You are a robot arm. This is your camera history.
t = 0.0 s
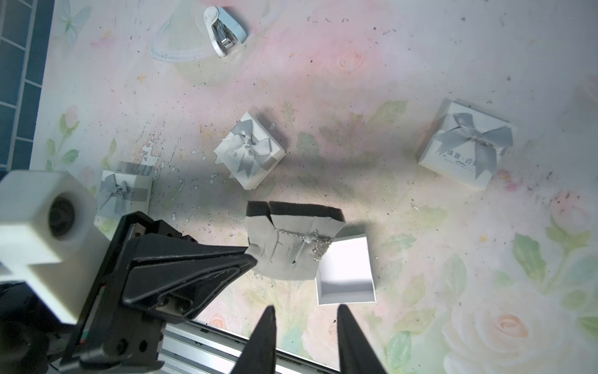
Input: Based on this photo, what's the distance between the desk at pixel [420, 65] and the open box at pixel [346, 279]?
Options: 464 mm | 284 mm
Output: 284 mm
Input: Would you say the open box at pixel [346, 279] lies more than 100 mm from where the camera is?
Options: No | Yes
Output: Yes
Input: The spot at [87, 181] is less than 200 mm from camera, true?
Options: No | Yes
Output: No
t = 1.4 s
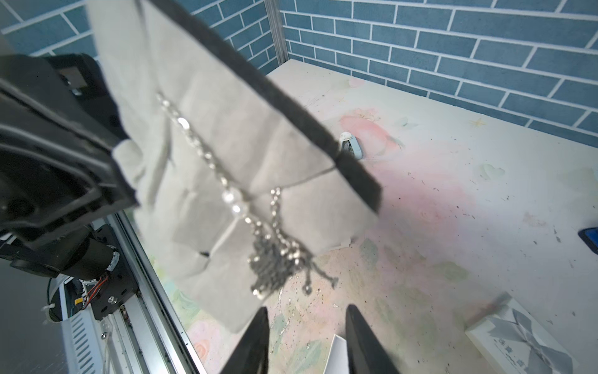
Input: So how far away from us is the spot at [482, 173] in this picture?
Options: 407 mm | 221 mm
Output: 407 mm
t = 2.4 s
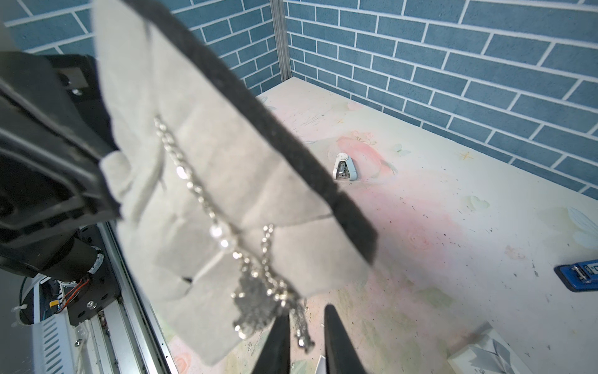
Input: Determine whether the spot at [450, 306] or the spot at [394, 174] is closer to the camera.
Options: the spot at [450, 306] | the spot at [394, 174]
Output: the spot at [450, 306]
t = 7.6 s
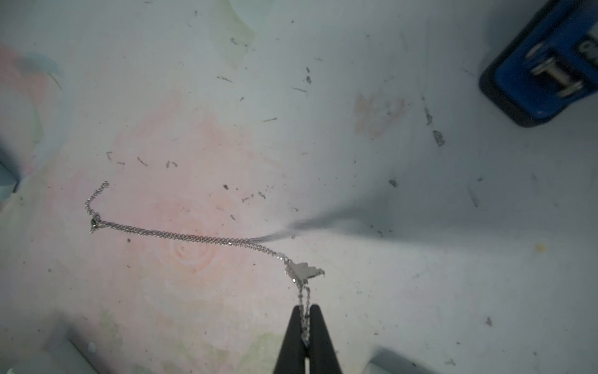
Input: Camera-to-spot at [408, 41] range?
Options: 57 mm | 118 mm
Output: 118 mm
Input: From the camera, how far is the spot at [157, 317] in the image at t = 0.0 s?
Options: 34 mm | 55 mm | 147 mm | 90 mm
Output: 147 mm
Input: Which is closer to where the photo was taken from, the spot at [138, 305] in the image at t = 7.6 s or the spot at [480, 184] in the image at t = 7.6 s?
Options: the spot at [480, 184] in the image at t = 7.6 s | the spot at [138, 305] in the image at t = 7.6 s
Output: the spot at [480, 184] in the image at t = 7.6 s
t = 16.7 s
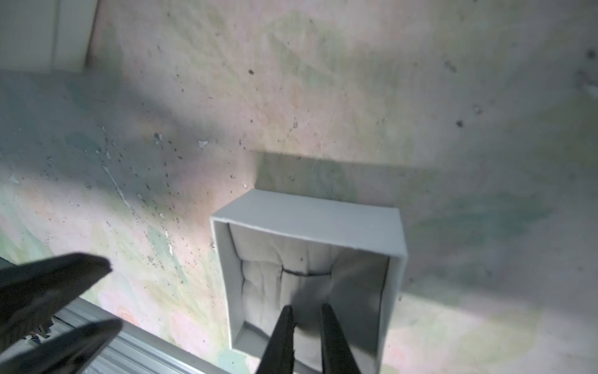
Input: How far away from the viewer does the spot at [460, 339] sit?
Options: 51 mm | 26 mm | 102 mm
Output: 102 mm
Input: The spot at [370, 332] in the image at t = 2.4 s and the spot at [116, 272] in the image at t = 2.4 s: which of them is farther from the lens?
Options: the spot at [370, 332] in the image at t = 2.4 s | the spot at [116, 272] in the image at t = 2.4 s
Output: the spot at [116, 272] in the image at t = 2.4 s
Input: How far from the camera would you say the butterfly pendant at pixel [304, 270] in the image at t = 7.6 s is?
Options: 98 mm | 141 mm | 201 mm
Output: 141 mm
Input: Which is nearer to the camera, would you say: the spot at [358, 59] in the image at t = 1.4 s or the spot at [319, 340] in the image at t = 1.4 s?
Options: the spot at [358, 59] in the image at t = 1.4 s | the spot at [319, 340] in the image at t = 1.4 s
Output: the spot at [319, 340] in the image at t = 1.4 s
